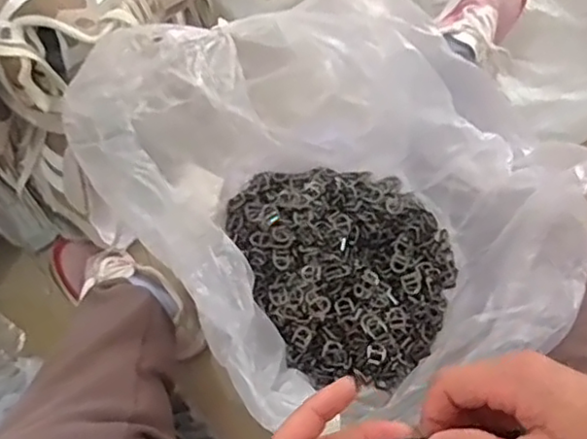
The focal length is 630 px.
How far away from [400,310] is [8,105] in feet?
1.54

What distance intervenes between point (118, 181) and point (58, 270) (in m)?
0.34

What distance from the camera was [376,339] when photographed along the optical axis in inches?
22.52

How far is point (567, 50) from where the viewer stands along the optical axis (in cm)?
96.4

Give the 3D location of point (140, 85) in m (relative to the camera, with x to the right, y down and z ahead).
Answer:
(-0.124, -0.104, 0.553)

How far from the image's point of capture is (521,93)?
91.6 centimetres

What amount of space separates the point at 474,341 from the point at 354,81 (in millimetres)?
232

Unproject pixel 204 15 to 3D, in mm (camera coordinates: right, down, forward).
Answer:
(-120, -275, 951)

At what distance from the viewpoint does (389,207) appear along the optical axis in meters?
0.63

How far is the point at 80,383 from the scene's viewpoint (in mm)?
519

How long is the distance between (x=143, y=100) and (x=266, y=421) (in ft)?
0.93

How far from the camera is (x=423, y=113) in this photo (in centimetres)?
55.6

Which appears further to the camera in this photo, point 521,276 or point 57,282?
point 57,282

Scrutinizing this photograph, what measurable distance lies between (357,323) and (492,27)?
51.9cm

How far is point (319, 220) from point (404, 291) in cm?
11.0

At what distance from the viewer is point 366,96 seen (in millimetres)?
547

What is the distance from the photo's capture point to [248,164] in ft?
2.04

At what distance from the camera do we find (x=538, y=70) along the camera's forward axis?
3.172ft

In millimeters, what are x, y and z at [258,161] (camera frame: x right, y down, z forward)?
(-32, -50, 617)
